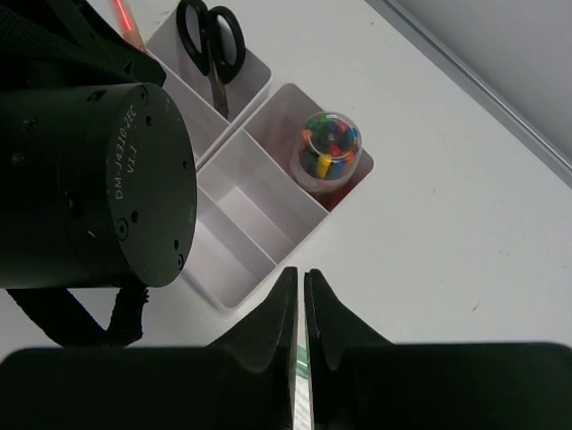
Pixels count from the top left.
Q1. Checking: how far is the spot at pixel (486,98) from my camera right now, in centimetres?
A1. 51.2 cm.

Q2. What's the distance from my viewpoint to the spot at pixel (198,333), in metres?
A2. 0.362 m.

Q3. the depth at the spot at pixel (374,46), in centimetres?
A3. 49.6 cm.

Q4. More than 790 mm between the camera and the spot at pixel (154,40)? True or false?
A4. False.

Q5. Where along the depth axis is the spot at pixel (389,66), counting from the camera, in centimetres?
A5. 49.0 cm.

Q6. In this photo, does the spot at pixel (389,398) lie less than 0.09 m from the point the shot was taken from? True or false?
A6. True.

